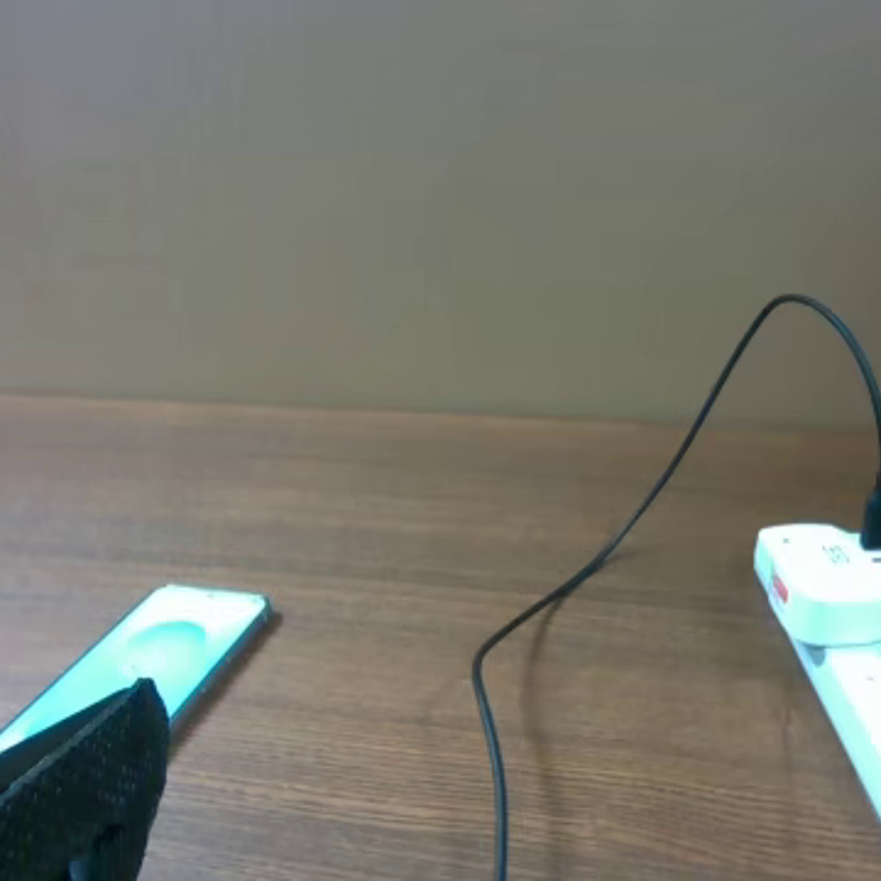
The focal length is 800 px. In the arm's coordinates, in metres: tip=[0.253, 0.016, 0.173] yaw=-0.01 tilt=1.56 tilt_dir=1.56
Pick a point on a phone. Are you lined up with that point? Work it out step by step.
Phone: pixel (192, 625)
Going straight down, the gripper lands: below the picture
Gap right in the picture ≈ -0.178 m
Gap up in the picture ≈ 0.243 m
Picture right, in the arm's axes = (cos(yaw), sin(yaw)) = (cos(-0.01), sin(-0.01)) = (1.000, -0.010)
Picture up, in the arm's axes = (-sin(yaw), cos(yaw)) = (0.010, 1.000)
Move = gap right * picture right + gap up * picture up = -0.178 * (1.000, -0.010) + 0.243 * (0.010, 1.000) = (-0.176, 0.245) m
New position = tip + move = (0.253, 0.016) + (-0.176, 0.245) = (0.077, 0.261) m
Distance to move = sqrt((-0.176)^2 + 0.245^2) = 0.302 m
Lined up (within 0.02 m)? 0.302 >= 0.02, so no
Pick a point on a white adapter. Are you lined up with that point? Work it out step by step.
White adapter: pixel (855, 598)
Going straight down, the gripper lands: below the picture
Gap right in the picture ≈ 0.132 m
Gap up in the picture ≈ 0.211 m
Picture right, in the arm's axes = (cos(yaw), sin(yaw)) = (cos(-0.01), sin(-0.01)) = (1.000, -0.010)
Picture up, in the arm's axes = (-sin(yaw), cos(yaw)) = (0.010, 1.000)
Move = gap right * picture right + gap up * picture up = 0.132 * (1.000, -0.010) + 0.211 * (0.010, 1.000) = (0.134, 0.210) m
New position = tip + move = (0.253, 0.016) + (0.134, 0.210) = (0.387, 0.226) m
Distance to move = sqrt(0.134^2 + 0.210^2) = 0.249 m
Lined up (within 0.02 m)? 0.249 >= 0.02, so no
